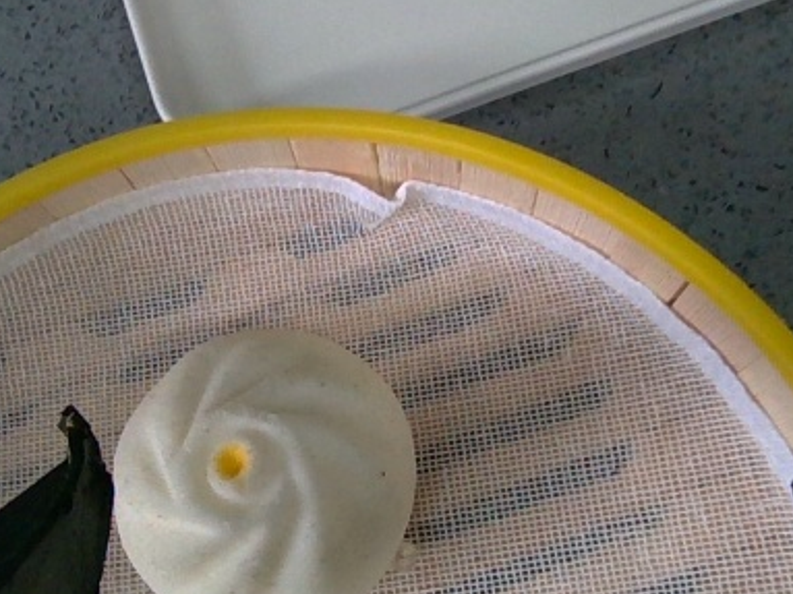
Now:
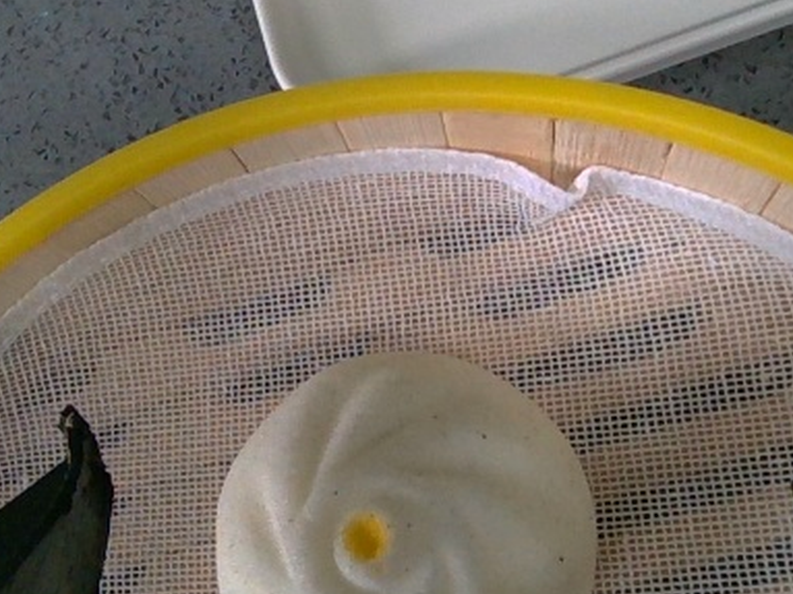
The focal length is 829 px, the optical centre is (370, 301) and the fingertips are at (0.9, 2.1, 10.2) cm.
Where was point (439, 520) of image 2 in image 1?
[288, 446]
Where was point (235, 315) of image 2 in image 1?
[126, 309]
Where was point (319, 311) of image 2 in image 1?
[198, 304]
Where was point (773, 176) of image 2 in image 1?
[536, 187]
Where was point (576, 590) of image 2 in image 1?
[397, 499]
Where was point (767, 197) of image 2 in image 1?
[532, 201]
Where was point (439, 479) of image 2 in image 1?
[288, 415]
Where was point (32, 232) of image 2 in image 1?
out of view
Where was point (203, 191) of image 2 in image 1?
[98, 205]
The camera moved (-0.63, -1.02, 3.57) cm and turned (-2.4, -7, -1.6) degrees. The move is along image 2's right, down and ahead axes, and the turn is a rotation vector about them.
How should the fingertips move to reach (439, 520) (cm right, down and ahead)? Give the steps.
Match in image 1: (288, 446)
Lens distortion: small
Corrected for the turn = (288, 446) rotated by (2.4, 7, 1.6) degrees = (386, 409)
Disparity in y = 409 − 520 = -111 px
Pixels from centre = 409 − 301 = 108 px
Depth = (focal length × move down − pixels from centre × move ahead) / disparity = (829 × (-1.02) − 108 × 3.57) / (-111) = (-845.58 − 385.56) / (-111) = -1231.14 / (-111) = 11.1 cm
Right of the camera = (x − centre x) × depth / focal length = (439 − 370) × 11.1 / 829 = 0.9 cm
Down from the camera = (y − centre y) × depth / focal length = (520 − 301) × 11.1 / 829 = 2.9 cm
Offset = (right, down, depth) − fingertips = (0.9, 2.9, 11.1) − (0.9, 2.1, 10.2) = (0.0, 0.8, 0.9) cm
Would closing now pinch that exact spot? maybe
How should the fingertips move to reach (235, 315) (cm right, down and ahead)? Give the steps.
Match in image 1: (126, 309)
Lens distortion: small
Corrected for the turn = (126, 309) rotated by (2.4, 7, 1.6) degrees = (233, 269)
Disparity in y = 269 − 315 = -46 px
Pixels from centre = 269 − 301 = -32 px
Depth = (focal length × move down − pixels from centre × move ahead) / disparity = (829 × (-1.02) − (-32) × 3.57) / (-46) = (-845.58 − (-114.24)) / (-46) = -731.34 / (-46) = 15.9 cm
Right of the camera = (x − centre x) × depth / focal length = (235 − 370) × 15.9 / 829 = -2.6 cm
Down from the camera = (y − centre y) × depth / focal length = (315 − 301) × 15.9 / 829 = 0.3 cm
Offset = (right, down, depth) − fingertips = (-2.6, 0.3, 15.9) − (0.9, 2.1, 10.2) = (-3.5, -1.8, 5.7) cm
Would closing now pinch that exact spot? no
